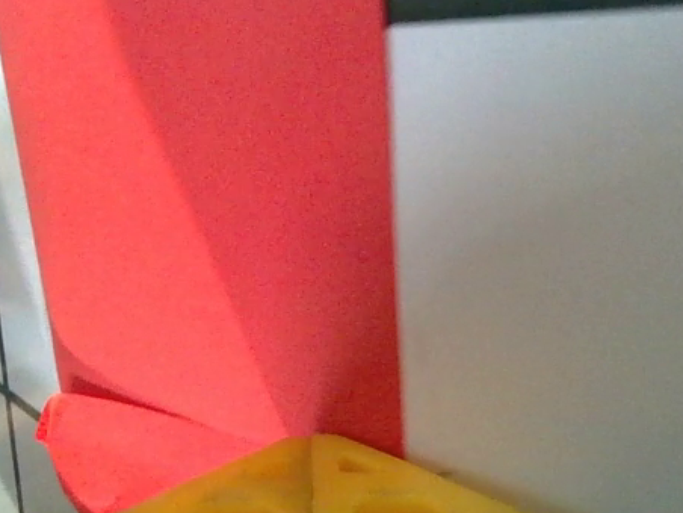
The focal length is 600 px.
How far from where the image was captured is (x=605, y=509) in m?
0.069

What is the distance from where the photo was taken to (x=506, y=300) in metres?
0.071

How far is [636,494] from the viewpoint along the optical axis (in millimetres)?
67

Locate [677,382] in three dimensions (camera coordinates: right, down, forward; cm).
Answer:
(3.4, 1.3, 6.2)

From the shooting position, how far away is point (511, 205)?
69 millimetres

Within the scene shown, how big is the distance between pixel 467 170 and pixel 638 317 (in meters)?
0.024

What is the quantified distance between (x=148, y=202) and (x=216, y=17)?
37mm

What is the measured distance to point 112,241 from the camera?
0.387 feet

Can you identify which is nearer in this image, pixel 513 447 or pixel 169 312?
pixel 513 447

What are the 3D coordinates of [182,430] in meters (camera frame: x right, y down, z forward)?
(-0.032, 0.035, 0.117)

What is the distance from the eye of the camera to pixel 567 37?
0.203ft

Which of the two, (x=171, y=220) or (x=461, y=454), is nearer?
(x=461, y=454)

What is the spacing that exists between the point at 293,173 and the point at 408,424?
0.039 meters

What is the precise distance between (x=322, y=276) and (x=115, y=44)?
0.058 metres

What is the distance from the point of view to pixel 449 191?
73 mm

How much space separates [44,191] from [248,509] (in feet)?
0.313

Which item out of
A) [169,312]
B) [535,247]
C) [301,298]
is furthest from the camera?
[169,312]

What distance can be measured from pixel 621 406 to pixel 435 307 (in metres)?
0.023

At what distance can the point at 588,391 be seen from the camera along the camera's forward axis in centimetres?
6.8

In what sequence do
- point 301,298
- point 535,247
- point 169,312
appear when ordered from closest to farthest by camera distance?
point 535,247 → point 301,298 → point 169,312

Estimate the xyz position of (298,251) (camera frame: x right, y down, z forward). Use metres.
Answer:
(-0.006, -0.001, 0.089)

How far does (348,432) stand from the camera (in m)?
0.090

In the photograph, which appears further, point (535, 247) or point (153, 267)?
point (153, 267)
